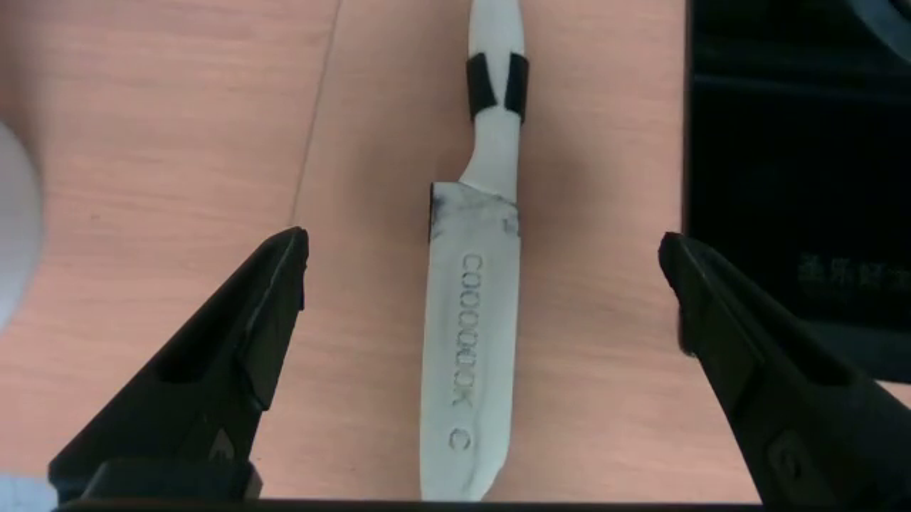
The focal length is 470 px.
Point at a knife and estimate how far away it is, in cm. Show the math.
Pixel: (473, 279)
Endpoints: (430, 248), (518, 252)
Span in pixels = √((518 - 430)² + (252 - 248)²) = 88 px
Actual span ≈ 3.8 cm
Distance = focal length · actual span / span in pixels = 470 · 3.8 / 88 = 20.3 cm
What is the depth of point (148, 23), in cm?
26.3
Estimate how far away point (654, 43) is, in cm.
23.6
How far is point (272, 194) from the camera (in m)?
0.225
